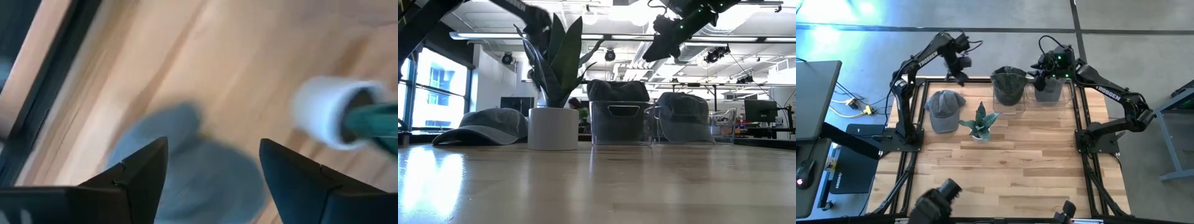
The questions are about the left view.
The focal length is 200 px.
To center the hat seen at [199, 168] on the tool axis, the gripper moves 1.2 cm to the left and 11.4 cm down.
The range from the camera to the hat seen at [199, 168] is 28.3 cm.
